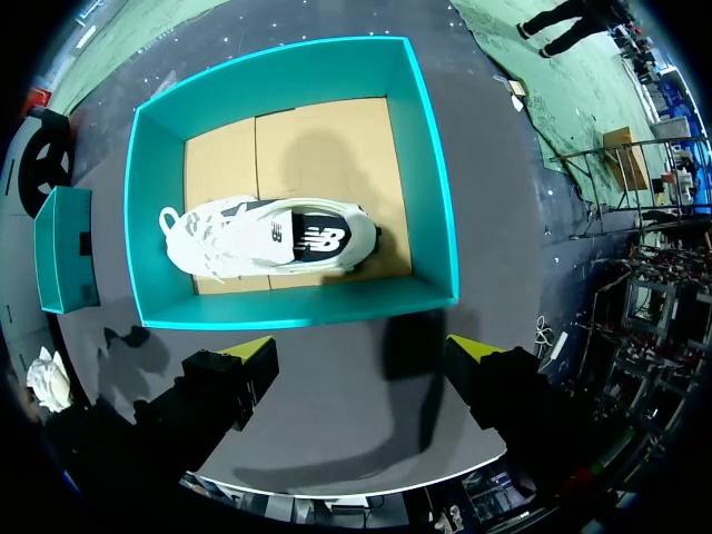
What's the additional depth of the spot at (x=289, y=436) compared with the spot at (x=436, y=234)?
13.4 cm

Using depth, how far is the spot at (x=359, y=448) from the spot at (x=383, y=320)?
30.7 cm

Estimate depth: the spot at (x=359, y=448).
37.3 cm

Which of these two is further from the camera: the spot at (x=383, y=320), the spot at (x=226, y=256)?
The spot at (x=383, y=320)

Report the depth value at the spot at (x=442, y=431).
38.1 cm

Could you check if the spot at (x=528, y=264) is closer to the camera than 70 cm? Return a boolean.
True

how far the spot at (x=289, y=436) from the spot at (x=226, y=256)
38.6 cm

